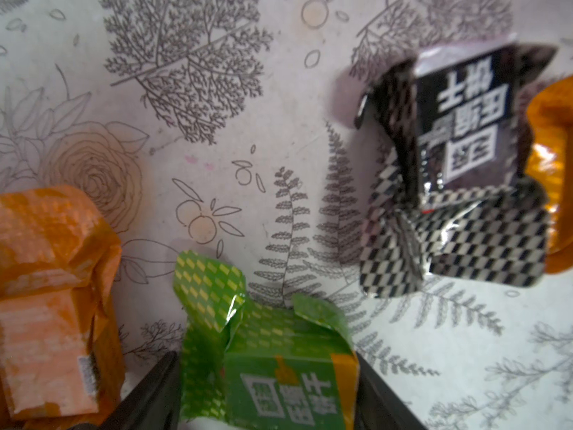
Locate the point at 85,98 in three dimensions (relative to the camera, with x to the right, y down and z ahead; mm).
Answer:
(-69, -37, 77)

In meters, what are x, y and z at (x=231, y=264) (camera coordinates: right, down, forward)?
(-0.020, 0.017, 0.086)

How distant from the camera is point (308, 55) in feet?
0.268

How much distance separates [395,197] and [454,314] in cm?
5.0

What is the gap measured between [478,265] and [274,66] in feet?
0.303

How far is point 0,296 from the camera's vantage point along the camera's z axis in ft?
0.226

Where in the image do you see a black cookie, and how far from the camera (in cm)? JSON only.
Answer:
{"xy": [458, 167], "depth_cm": 7.7}

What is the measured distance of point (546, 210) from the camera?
80 millimetres

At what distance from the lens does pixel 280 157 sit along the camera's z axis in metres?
0.084

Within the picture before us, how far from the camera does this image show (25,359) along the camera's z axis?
2.67 inches

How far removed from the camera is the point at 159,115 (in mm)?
79

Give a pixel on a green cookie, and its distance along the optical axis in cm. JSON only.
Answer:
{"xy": [275, 334], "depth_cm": 7.7}

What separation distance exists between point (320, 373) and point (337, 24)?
10.2 cm

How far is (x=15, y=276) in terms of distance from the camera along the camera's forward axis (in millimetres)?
70

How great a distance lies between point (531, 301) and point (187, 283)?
12.5 centimetres

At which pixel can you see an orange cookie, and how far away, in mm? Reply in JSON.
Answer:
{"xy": [22, 298], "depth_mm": 67}

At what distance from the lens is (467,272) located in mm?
88

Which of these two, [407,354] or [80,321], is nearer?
[80,321]
